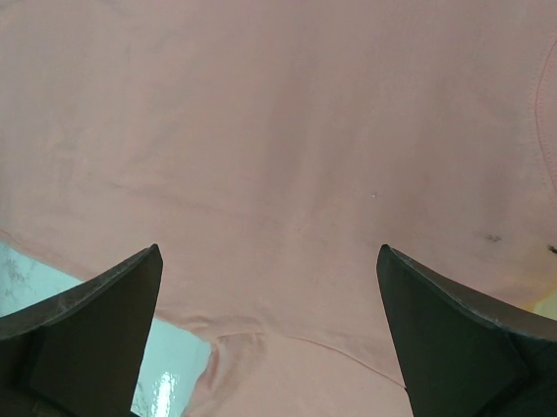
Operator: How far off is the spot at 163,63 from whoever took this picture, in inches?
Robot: around 12.4 inches
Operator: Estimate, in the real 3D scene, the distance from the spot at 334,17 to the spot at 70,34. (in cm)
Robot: around 26.4 centimetres
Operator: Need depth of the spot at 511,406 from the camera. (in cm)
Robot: around 6.8 centimetres
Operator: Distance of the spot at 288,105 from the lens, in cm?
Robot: around 27.1 centimetres
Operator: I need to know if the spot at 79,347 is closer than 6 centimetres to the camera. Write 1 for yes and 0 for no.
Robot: 0
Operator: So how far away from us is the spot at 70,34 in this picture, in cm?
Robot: around 36.2 centimetres
